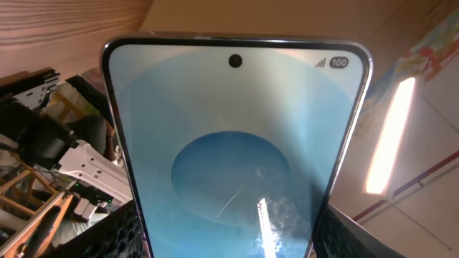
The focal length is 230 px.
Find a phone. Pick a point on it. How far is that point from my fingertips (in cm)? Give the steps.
Where the fingertips would meet: pixel (227, 212), depth ≈ 9.5 cm
Phone: pixel (237, 107), depth ≈ 6.8 cm
Ahead = object depth − fingertip depth = 6.8 − 9.5 = -2.7 cm
Right of the fingertips ≈ 0.3 cm
Down from the fingertips ≈ -4.0 cm
Straight-line distance = √(ahead² + right² + down²) = √((-2.7)² + 0.3² + (-4.0)²) = 4.8 cm
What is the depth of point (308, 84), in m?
0.064
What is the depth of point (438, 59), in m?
1.909
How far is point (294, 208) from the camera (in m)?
0.083
